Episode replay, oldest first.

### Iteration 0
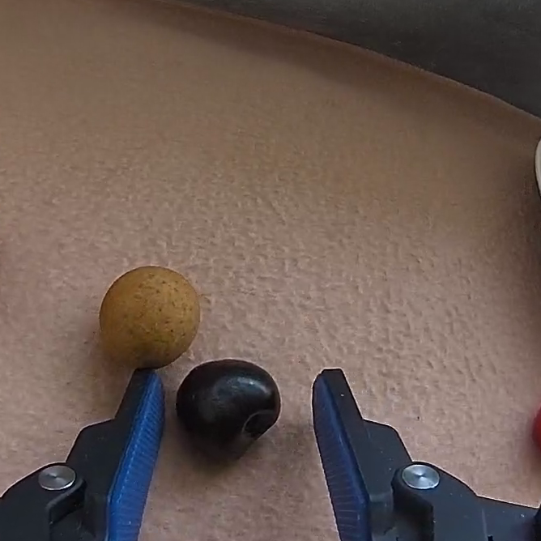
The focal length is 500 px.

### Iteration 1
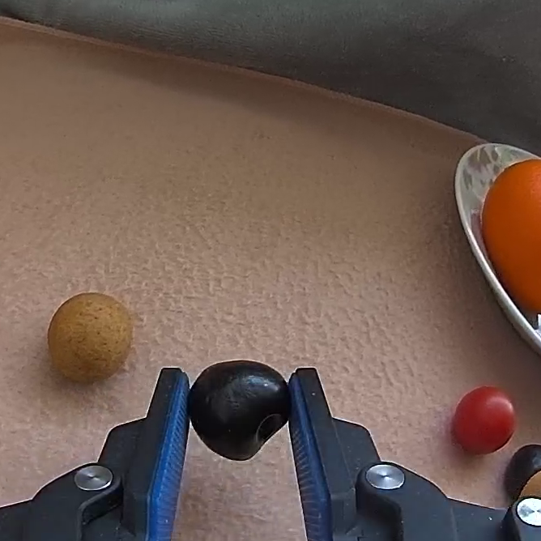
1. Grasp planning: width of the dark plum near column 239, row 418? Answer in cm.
Looks like 2.4 cm.
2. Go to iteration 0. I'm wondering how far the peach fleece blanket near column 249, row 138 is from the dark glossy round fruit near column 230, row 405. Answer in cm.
My estimate is 11.0 cm.
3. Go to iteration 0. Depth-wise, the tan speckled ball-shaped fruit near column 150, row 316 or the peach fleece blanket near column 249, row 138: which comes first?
Pretty sure it's the tan speckled ball-shaped fruit.
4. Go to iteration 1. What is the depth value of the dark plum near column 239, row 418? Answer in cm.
I'd estimate 10.8 cm.
